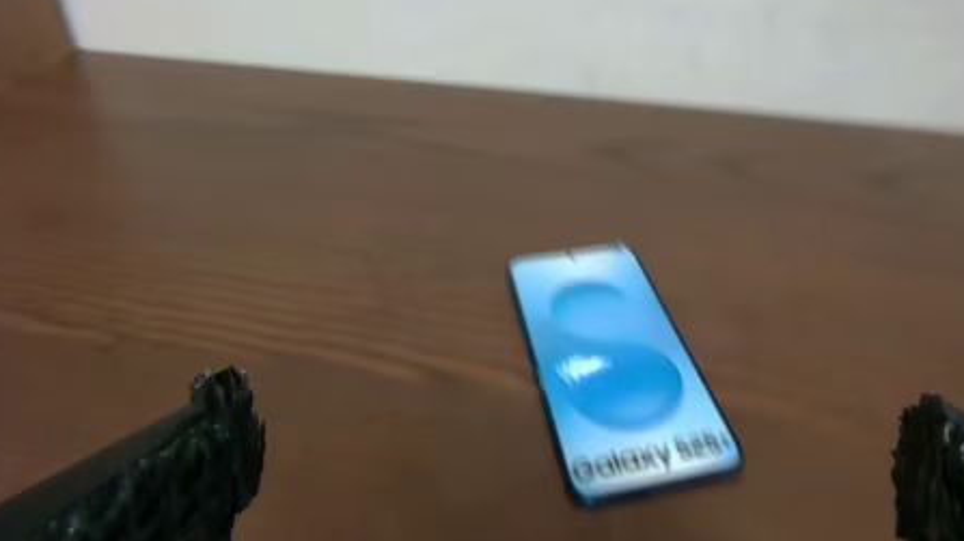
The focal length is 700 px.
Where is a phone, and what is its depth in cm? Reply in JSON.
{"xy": [639, 421], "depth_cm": 30.0}
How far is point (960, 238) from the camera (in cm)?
45.3
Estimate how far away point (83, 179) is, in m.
0.465
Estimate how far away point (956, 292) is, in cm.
40.4
